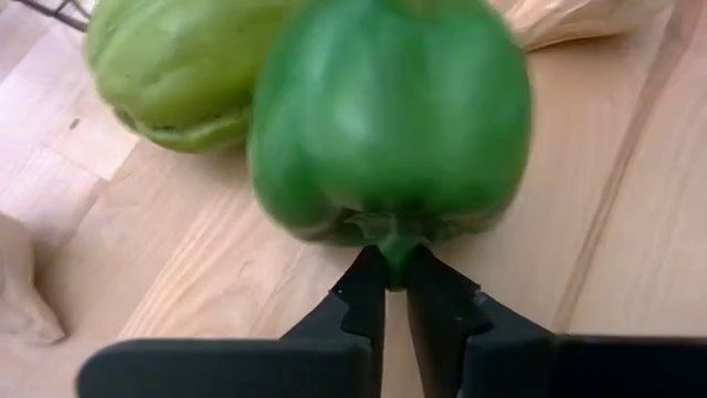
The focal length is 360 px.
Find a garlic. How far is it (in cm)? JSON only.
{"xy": [28, 318], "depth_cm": 13.2}
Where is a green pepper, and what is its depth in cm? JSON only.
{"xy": [389, 139], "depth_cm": 7.9}
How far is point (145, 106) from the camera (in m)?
0.111
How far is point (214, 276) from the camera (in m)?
0.140
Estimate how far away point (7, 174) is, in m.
0.167
